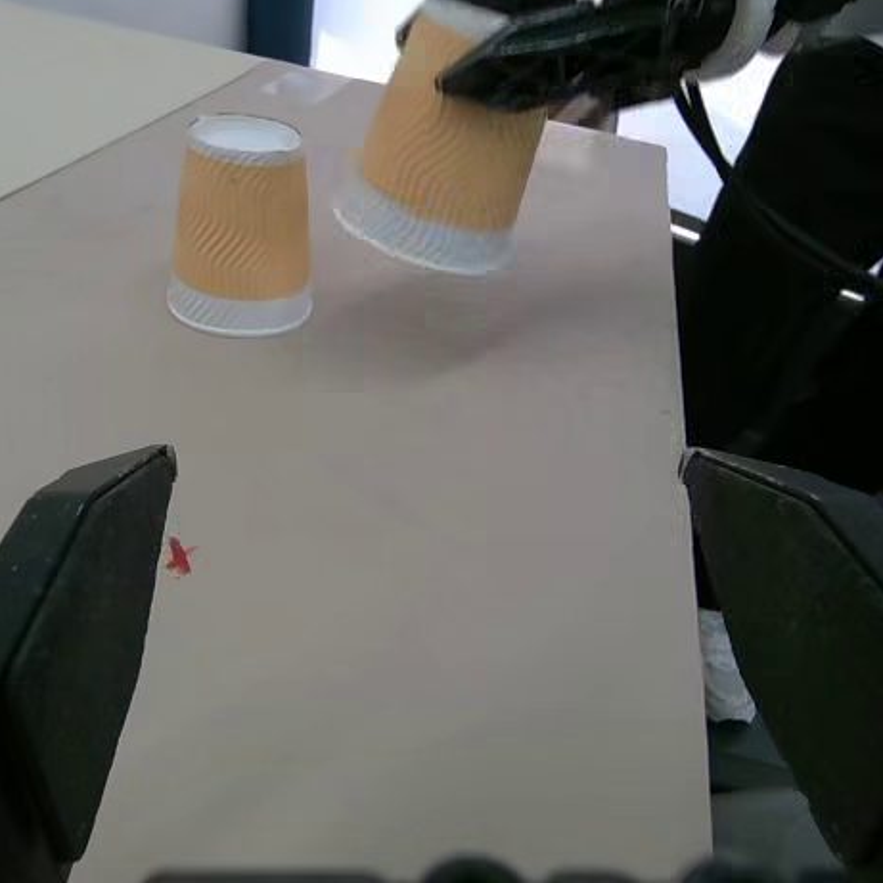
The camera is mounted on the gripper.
Planning a pinch grasp on the standing cup at (x=242, y=223): how wide is it? Measure in centimetres. Just the number.
Answer:
6.1
So how far away from us is the held cup at (x=451, y=156) in this picture? Measure in centimetres. Just the number.
Answer:
30.4
Can you measure the standing cup at (x=242, y=223) to the held cup at (x=451, y=156)? Measure in centimetres. Just the number.
Answer:
9.6
What's the biggest dimension of the standing cup at (x=242, y=223)? Measure in centimetres. Just the number.
Answer:
10.1
